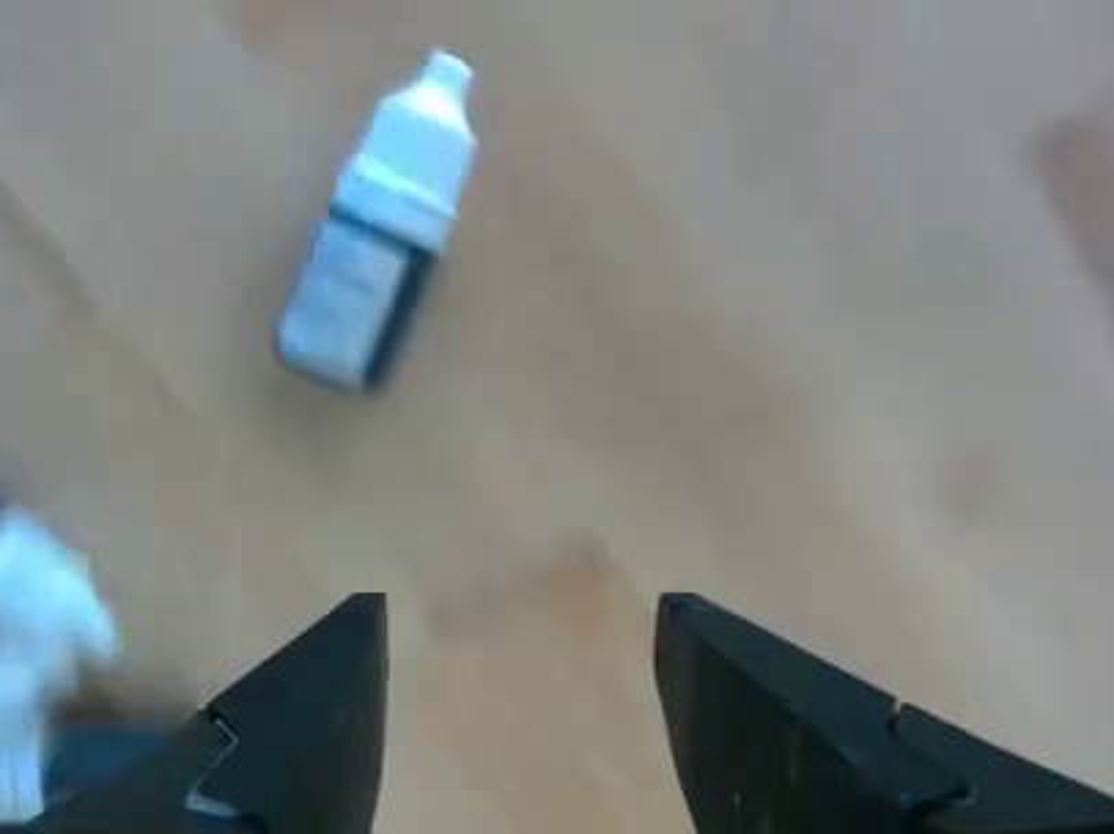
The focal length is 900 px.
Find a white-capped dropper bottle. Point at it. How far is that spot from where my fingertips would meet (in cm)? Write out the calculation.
Where the fingertips would meet: pixel (545, 642), depth ≈ 10.9 cm
White-capped dropper bottle: pixel (401, 179), depth ≈ 12.0 cm
Ahead = object depth - fingertip depth = 12.0 - 10.9 = 1.1 cm
Right of the fingertips ≈ -1.8 cm
Down from the fingertips ≈ -6.0 cm
Distance = √(ahead² + right² + down²) = √(1.1² + (-1.8)² + (-6.0)²) = 6.4 cm
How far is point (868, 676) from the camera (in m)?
0.15
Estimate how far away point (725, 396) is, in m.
0.14
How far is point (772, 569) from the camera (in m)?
0.15
